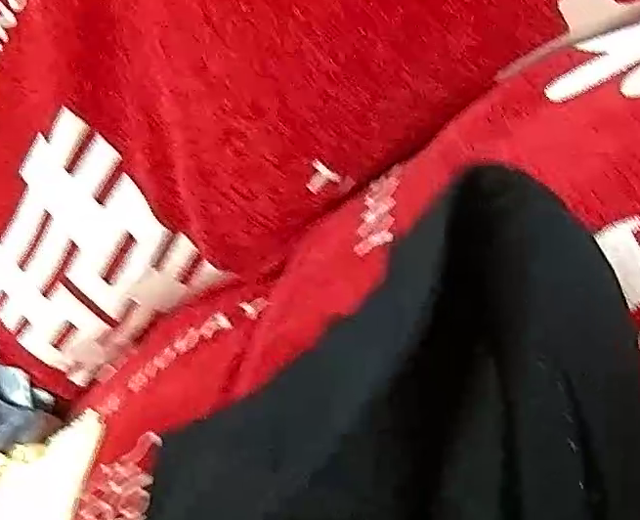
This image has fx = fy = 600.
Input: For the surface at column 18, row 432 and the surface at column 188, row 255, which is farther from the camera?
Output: The surface at column 18, row 432.
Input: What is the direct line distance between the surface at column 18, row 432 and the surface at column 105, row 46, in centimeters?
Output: 52.6 centimeters.
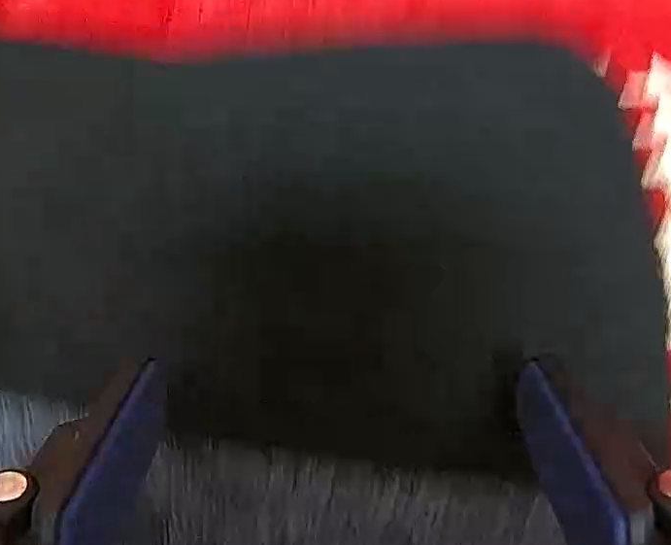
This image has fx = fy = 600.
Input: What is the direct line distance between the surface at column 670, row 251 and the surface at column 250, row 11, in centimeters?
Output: 21.5 centimeters.
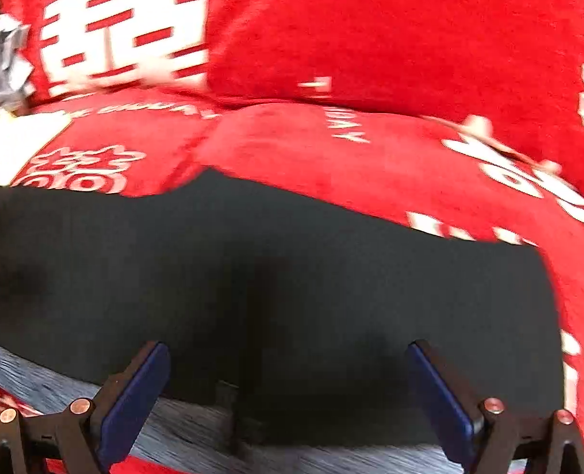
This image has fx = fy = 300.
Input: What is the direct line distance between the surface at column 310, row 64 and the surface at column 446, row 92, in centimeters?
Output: 19.7 centimeters.
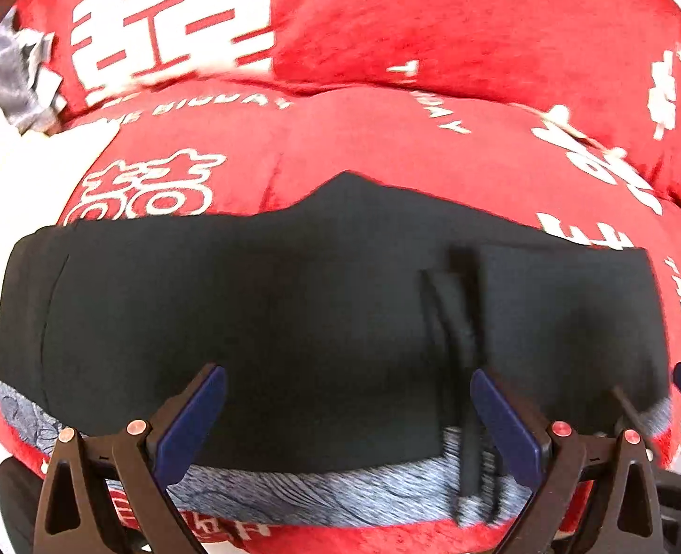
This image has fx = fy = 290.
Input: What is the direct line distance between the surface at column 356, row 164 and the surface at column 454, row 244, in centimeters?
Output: 11.9 centimeters.
